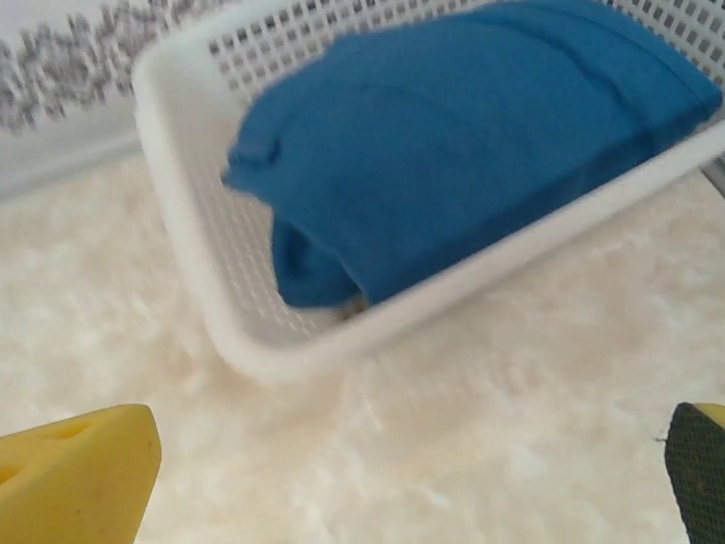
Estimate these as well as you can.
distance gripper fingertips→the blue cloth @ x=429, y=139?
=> That's about 193 millimeters.
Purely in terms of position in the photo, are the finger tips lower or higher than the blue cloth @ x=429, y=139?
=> The finger tips are lower in the photo.
